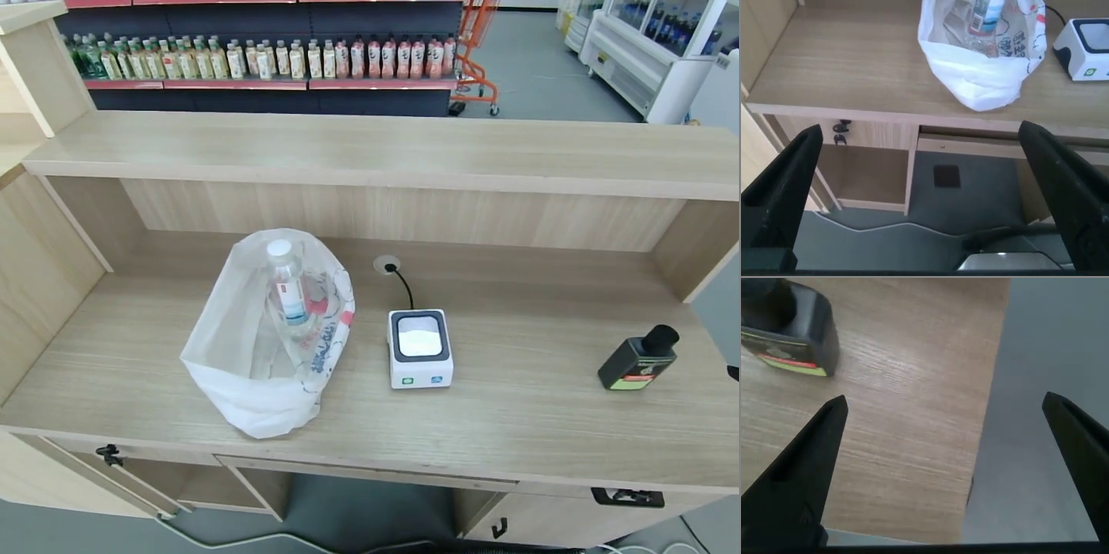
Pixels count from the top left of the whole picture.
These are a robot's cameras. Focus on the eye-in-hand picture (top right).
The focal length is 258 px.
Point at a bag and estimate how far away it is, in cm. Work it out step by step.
Location: (980, 61)
Opposite edges: (926, 55), (1043, 55)
Span in pixels = 1043 - 926 = 117 px
Physical span ~ 19.6 cm
Depth = focal length * physical span / span in pixels = 258 * 19.6 / 117 = 43.2 cm
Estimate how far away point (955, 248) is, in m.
0.969
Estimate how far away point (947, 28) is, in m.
0.561
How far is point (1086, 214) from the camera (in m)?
0.082
